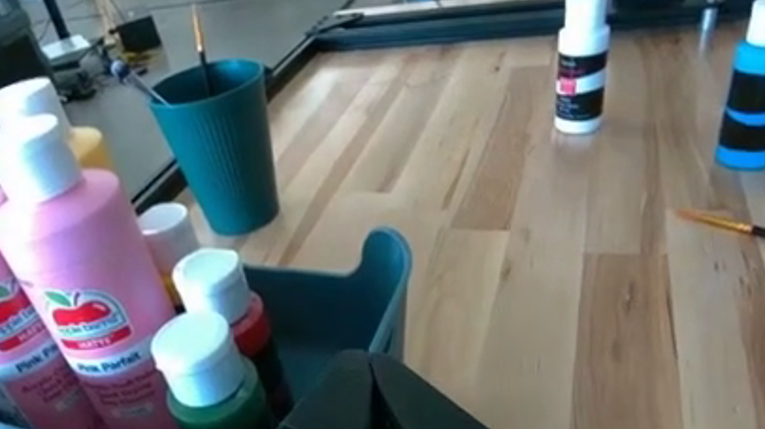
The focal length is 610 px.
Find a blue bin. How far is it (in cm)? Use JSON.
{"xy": [336, 311], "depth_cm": 30.8}
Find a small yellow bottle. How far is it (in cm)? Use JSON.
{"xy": [31, 98], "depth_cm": 24.7}
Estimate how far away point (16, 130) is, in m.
0.210
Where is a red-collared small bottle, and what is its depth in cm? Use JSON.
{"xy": [210, 279], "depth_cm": 22.8}
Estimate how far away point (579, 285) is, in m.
0.336
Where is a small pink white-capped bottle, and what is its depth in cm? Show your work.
Position in the image: (65, 224)
Edges: (46, 323), (151, 260)
Size in the image = √((151 - 46)² + (323 - 260)²) = 122 px
Actual size ≈ 4.5 cm
Distance from the camera = focal length × actual size / size in the image = 610 × 4.5 / 122 = 22.5 cm
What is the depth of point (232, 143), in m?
0.402
